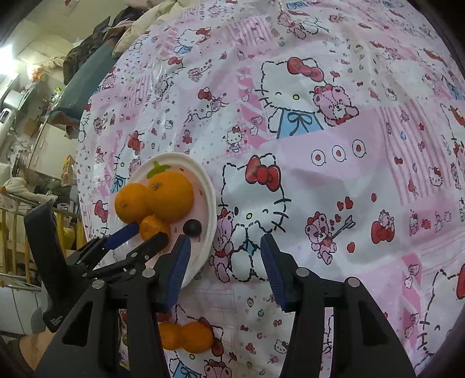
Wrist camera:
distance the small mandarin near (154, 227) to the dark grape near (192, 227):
5 centimetres
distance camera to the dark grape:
21 centimetres
